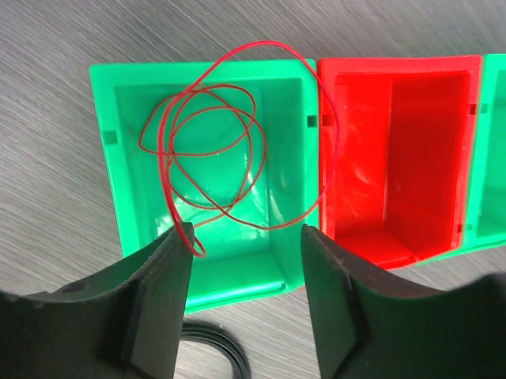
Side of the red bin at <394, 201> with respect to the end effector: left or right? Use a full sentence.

With the gripper as reference, the red bin at <394, 201> sits to the right.

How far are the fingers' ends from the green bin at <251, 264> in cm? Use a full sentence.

Measured at the fingertips, my distance to the green bin at <251, 264> is 12.4 cm.

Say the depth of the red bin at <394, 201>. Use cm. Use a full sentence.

The red bin at <394, 201> lies at roughly 29.2 cm from the camera.

